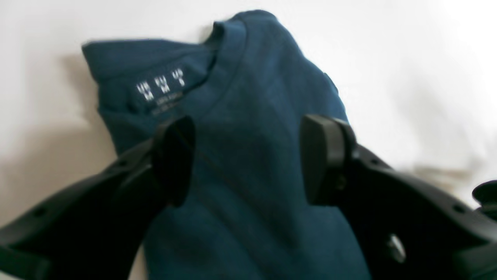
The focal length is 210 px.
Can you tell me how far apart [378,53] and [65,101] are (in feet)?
0.955

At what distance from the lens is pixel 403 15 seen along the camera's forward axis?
0.230 m

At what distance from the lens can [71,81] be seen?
177 mm

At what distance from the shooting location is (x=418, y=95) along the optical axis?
0.206 metres

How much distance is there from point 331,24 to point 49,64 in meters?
0.263

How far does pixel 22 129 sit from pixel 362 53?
1.004 feet

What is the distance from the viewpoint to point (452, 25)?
0.753ft

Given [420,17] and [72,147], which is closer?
[72,147]

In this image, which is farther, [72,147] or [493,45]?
[493,45]

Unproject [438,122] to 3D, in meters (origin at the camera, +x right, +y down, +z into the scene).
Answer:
(0.180, -0.019, 0.203)

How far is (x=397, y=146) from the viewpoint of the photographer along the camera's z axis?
194 millimetres

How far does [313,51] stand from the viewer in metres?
0.206

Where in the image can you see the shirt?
[253,117]

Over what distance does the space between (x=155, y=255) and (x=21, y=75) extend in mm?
189

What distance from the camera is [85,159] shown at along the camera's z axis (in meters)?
0.164

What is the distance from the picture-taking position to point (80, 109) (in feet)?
0.566

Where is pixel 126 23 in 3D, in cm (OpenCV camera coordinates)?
(-11.8, -11.1, 19.4)
